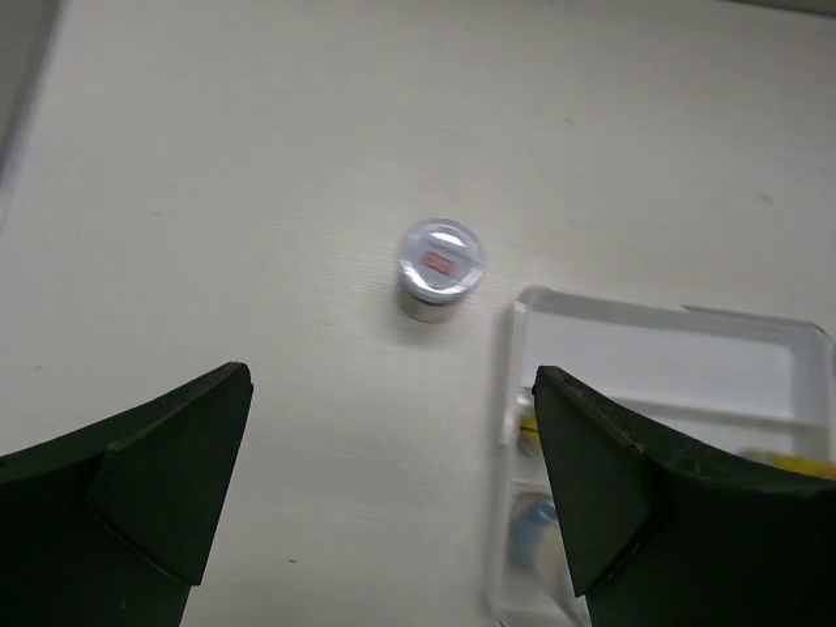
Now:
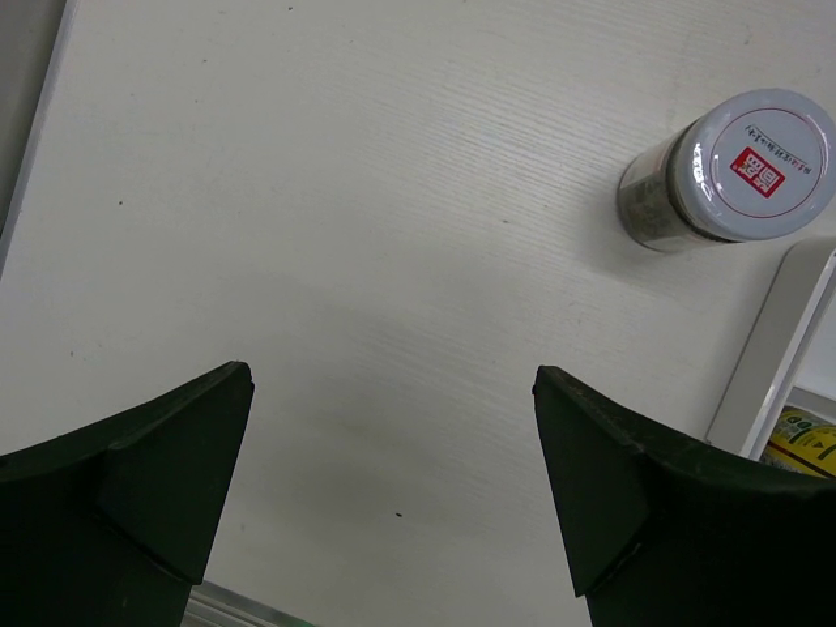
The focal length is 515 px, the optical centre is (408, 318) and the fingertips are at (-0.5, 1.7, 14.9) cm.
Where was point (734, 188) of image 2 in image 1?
[430, 274]
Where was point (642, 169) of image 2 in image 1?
[397, 274]
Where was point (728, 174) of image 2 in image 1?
[424, 268]
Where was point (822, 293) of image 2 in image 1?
[522, 326]
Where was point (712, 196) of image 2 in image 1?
[420, 281]
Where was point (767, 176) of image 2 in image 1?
[444, 264]
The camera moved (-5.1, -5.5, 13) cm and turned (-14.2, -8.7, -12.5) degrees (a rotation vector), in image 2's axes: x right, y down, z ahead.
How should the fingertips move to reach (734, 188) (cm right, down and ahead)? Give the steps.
Match in image 1: (430, 274)
Lens distortion: small
Without the rotation = (430, 274) rotated by (14.2, 8.7, 12.5) degrees = (537, 154)
Shift in x = 537 - 734 = -197 px
Pixels from centre = 537 - 408 = 129 px
Depth = (focal length * move right - pixels from centre * move ahead) / shift = (515 * (-5.1) - 129 * 13) / (-197) = (-2626.5 - 1677) / (-197) = -4303.5 / (-197) = 21.8 cm
Right of the camera: about 14.0 cm
Down from the camera: about -5.6 cm
Offset = (right, down, depth) - fingertips = (14.0, -5.6, 21.8) - (-0.5, 1.7, 14.9) = (14.5, -7.3, 6.9) cm
Between the fingers? no
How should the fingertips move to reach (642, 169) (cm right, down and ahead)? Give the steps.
Match in image 1: (397, 274)
Lens distortion: small
Without the rotation = (397, 274) rotated by (14.2, 8.7, 12.5) degrees = (502, 147)
Shift in x = 502 - 642 = -140 px
Pixels from centre = 502 - 408 = 94 px
Depth = (focal length * move right - pixels from centre * move ahead) / shift = (515 * (-5.1) - 94 * 13) / (-140) = (-2626.5 - 1222) / (-140) = -3848.5 / (-140) = 27.5 cm
Right of the camera: about 12.6 cm
Down from the camera: about -8.1 cm
Offset = (right, down, depth) - fingertips = (12.6, -8.1, 27.5) - (-0.5, 1.7, 14.9) = (13.1, -9.8, 12.6) cm
Between the fingers? no
